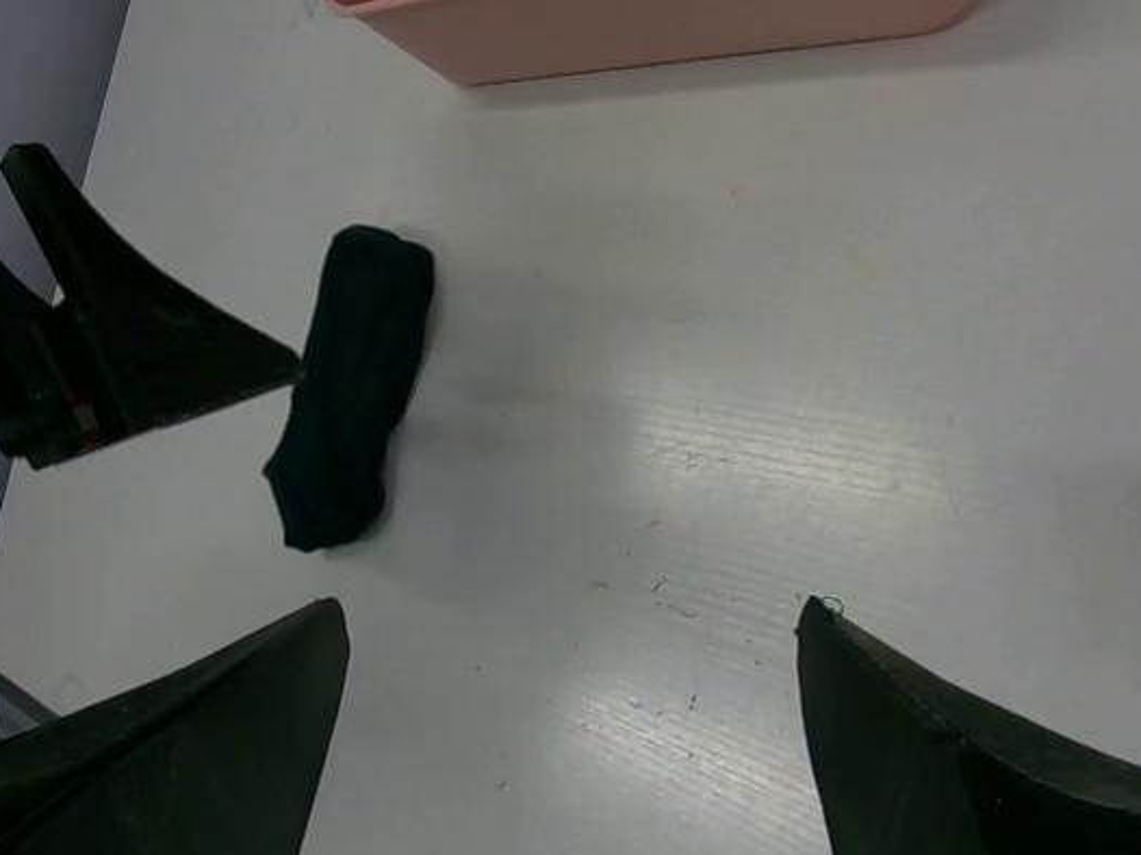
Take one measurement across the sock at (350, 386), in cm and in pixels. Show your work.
Actual span: about 18.5 cm
Edge pixels: (306, 552), (392, 233)
Apparent span = sqrt((392 - 306)^2 + (552 - 233)^2) = 330 px
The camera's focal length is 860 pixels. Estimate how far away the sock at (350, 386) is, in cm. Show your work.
Distance = focal length * actual span / apparent span = 860 * 18.5 / 330 = 48.2 cm
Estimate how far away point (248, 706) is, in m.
0.108
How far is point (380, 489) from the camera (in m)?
0.468
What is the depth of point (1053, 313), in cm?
30.3
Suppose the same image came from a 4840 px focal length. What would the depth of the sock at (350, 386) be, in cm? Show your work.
Distance = focal length * actual span / apparent span = 4840 * 18.5 / 330 = 271.3 cm
